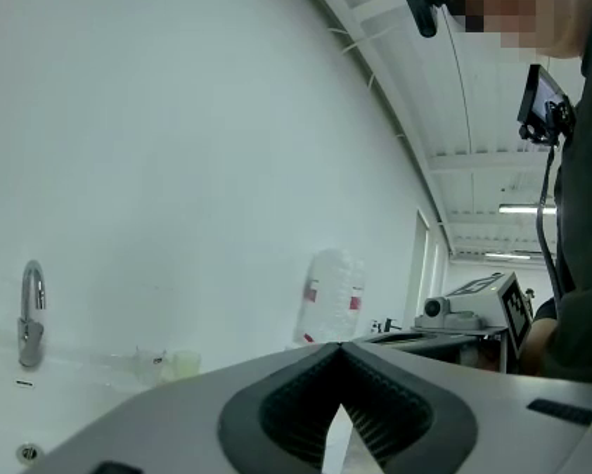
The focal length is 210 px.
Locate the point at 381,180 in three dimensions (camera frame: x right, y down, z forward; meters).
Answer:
(0.704, -0.480, 1.644)

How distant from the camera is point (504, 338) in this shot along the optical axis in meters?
0.121

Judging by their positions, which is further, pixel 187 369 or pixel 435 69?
pixel 435 69

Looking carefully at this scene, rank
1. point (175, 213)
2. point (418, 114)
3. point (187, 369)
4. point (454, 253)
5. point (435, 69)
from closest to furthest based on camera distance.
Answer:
1. point (187, 369)
2. point (175, 213)
3. point (435, 69)
4. point (418, 114)
5. point (454, 253)

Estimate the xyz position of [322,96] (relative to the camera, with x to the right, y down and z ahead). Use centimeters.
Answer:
(13.2, -84.7, 114.0)

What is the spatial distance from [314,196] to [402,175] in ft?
4.508

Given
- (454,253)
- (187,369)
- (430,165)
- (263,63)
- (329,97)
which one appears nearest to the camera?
(187,369)

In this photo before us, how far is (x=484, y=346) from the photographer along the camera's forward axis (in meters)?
0.133

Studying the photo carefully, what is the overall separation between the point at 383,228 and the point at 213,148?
4.567 feet

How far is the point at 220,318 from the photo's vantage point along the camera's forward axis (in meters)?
0.763

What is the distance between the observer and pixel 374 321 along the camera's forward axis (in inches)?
62.98

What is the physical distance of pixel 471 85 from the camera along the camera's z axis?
4.431 ft

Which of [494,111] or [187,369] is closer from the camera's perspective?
[187,369]

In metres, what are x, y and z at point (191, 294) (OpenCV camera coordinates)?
(-0.356, 0.190, 0.691)

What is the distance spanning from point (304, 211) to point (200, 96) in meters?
0.671

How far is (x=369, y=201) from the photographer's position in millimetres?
1500

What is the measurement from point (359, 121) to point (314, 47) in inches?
24.01

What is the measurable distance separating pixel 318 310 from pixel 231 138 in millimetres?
887

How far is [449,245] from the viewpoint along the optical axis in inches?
139.38

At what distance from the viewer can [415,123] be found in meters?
2.056

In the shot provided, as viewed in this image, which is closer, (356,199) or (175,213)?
(175,213)

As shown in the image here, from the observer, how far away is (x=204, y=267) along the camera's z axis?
2.382 ft

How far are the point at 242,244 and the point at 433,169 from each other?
2.683 metres
